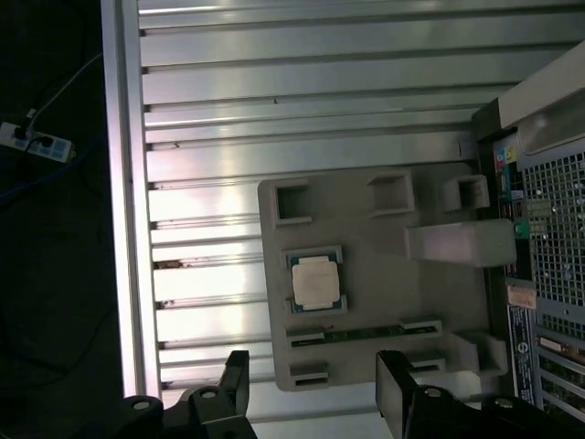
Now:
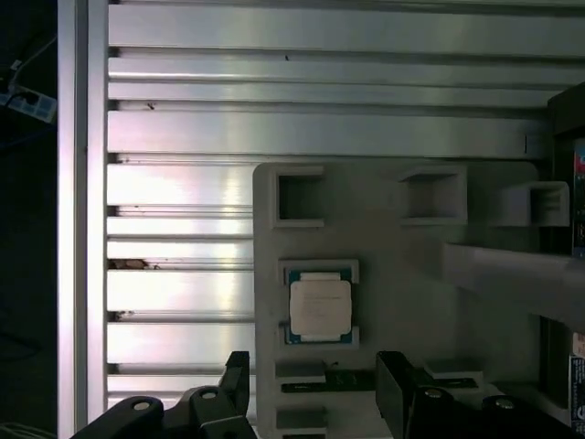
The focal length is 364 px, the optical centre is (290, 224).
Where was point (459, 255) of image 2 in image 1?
[414, 235]
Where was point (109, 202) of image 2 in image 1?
[151, 219]
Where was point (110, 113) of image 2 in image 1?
[148, 153]
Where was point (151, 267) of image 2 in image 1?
[185, 266]
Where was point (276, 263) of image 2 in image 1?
[280, 253]
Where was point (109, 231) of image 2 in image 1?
[153, 241]
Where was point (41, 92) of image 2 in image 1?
[55, 136]
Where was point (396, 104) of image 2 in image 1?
[359, 128]
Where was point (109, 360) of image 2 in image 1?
[159, 339]
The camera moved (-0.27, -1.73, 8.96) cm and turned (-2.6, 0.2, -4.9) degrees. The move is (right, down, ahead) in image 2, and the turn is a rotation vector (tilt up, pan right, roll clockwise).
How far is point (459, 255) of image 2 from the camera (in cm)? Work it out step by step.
Same point in image 1: (414, 235)
Lens distortion: small
Corrected for the turn = (414, 235) rotated by (2.6, -0.2, 4.9) degrees = (412, 229)
Parallax in x = 412 − 459 = -47 px
Pixels from centre = 412 − 290 = 122 px
Depth = (focal length × move right − pixels from centre × move ahead) / parallax = (364 × (-0.27) − 122 × 8.96) / (-47) = (-98.28 − 1093.12) / (-47) = -1191.4 / (-47) = 25.3 cm
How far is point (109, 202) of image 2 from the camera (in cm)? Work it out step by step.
Same point in image 1: (151, 219)
Lens distortion: small
Corrected for the turn = (151, 219) rotated by (2.6, -0.2, 4.9) degrees = (151, 190)
Parallax in x = 151 − 109 = 42 px
Pixels from centre = 151 − 290 = -139 px
Depth = (focal length × move right − pixels from centre × move ahead) / parallax = (364 × (-0.27) − (-139) × 8.96) / 42 = (-98.28 − (-1245.44)) / 42 = 1147.16 / 42 = 27.3 cm
